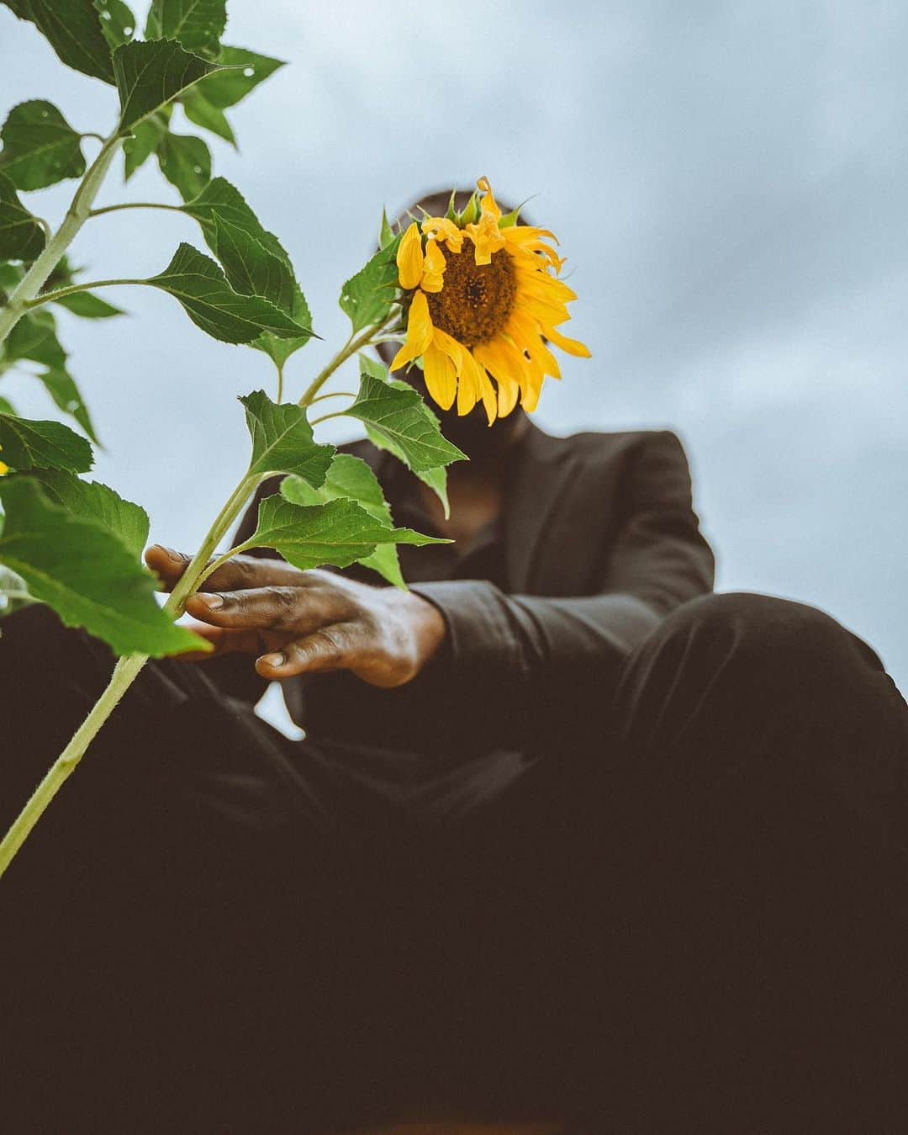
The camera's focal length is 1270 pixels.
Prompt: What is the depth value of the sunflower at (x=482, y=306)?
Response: I'd estimate 27.5 in.

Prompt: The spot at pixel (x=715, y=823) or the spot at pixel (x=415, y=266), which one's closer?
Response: The nearer one is the spot at pixel (x=415, y=266).

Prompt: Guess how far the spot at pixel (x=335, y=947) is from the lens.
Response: About 33.7 in from the camera.

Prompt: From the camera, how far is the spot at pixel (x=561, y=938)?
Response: The depth is 33.4 in.

